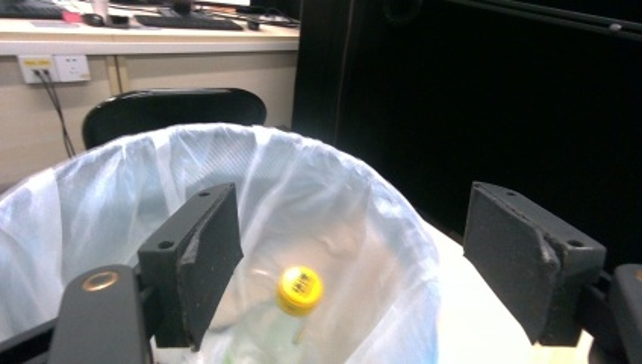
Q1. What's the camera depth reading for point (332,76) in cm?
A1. 146.7 centimeters

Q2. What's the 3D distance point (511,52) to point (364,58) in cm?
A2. 58.0 centimeters

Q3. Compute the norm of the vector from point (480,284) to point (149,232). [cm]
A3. 51.7 centimeters

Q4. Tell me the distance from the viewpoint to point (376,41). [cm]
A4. 138.1 centimeters

